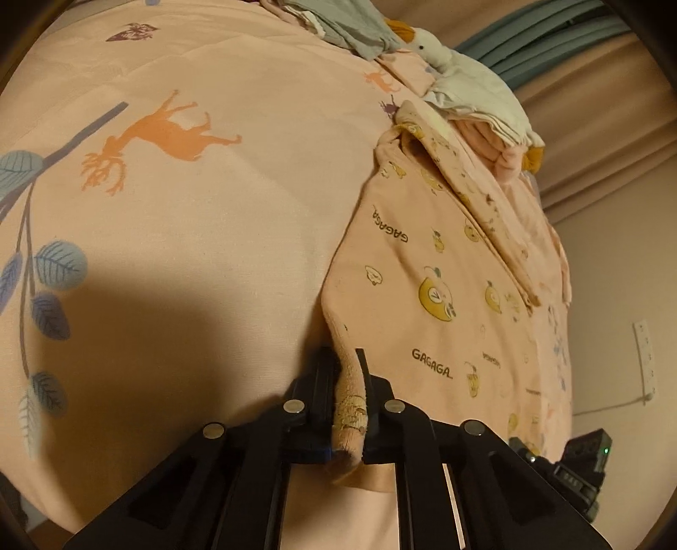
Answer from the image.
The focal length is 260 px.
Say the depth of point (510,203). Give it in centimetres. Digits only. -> 55.4
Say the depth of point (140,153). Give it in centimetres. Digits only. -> 7.8
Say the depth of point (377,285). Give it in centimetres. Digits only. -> 13.2
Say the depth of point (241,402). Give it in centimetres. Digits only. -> 7.8
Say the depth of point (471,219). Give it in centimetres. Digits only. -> 27.4
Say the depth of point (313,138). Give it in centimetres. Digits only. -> 15.2
